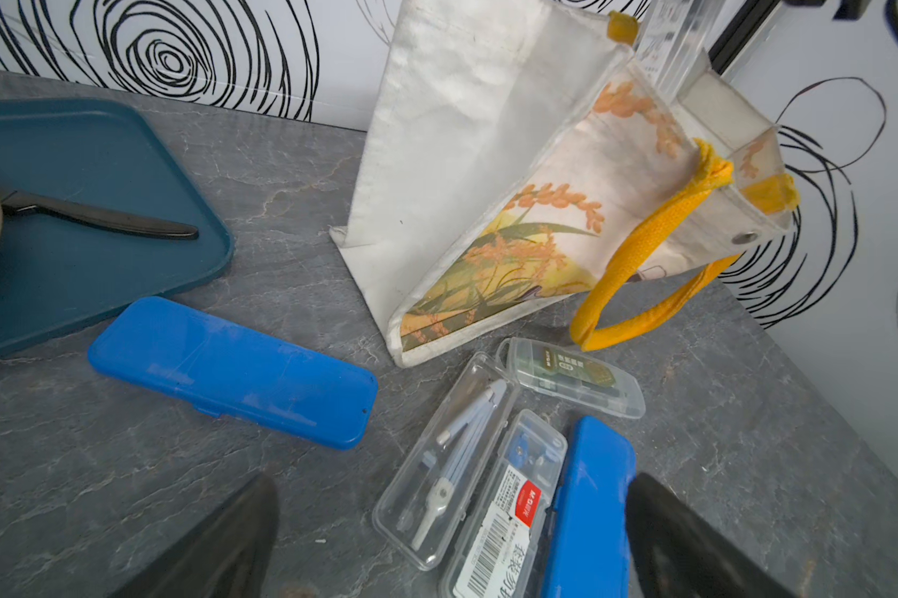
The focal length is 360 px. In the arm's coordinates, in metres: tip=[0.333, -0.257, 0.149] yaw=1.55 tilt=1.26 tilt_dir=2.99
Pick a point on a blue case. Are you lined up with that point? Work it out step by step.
Blue case: at (588, 512)
Going straight down, the gripper lands at: (356, 569)
Gap right in the image ≈ 0.146 m
Gap up in the image ≈ 0.031 m
Image right, in the arm's axes = (cos(yaw), sin(yaw)) = (cos(1.55), sin(1.55)) = (0.021, 1.000)
Image up, in the arm's axes = (-sin(yaw), cos(yaw)) = (-1.000, 0.021)
Move = gap right * image right + gap up * image up = 0.146 * (0.021, 1.000) + 0.031 * (-1.000, 0.021) = (-0.028, 0.147) m
New position = tip + move = (0.333, -0.257) + (-0.028, 0.147) = (0.305, -0.110) m
Length of the move = sqrt((-0.028)^2 + 0.147^2) = 0.150 m
Lined up (within 0.02 m)? 0.150 >= 0.02, so no
